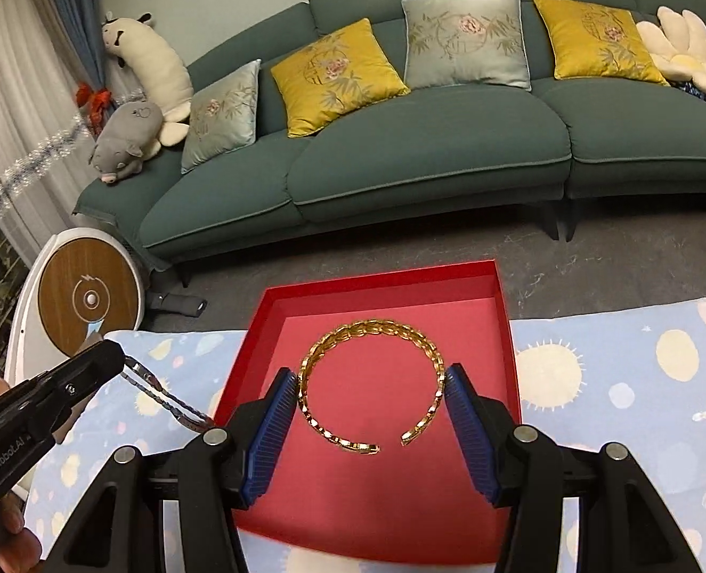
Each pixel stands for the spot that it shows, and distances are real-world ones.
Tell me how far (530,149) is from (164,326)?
4.551ft

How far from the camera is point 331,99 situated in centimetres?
93.6

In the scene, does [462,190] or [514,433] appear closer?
[514,433]

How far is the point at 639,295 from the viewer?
0.59 meters

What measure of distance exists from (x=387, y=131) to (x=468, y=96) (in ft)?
0.85

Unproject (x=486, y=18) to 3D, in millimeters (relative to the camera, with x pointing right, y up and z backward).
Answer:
(408, 846, -709)

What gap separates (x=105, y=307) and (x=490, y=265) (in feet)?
4.08

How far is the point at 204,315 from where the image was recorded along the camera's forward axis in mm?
1143

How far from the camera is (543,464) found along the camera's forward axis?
0.06 meters

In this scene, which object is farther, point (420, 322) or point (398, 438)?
point (420, 322)

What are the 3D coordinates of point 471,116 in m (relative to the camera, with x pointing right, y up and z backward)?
(0.283, 0.411, -0.679)

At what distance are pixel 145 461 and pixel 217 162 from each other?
1219 millimetres

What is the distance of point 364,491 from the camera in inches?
8.46

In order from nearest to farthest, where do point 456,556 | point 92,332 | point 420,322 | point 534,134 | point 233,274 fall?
point 456,556 → point 420,322 → point 92,332 → point 534,134 → point 233,274

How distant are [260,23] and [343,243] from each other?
1083 millimetres

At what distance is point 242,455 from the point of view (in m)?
0.07

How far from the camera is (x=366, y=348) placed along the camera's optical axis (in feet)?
1.03

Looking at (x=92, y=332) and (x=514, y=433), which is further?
(x=92, y=332)

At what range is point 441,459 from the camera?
0.21 metres

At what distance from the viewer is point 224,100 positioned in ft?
3.50

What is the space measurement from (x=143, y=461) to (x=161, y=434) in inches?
13.02

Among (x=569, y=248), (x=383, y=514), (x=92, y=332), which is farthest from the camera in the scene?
(x=569, y=248)

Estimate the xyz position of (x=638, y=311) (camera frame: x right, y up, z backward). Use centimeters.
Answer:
(26.8, -2.4, -22.1)
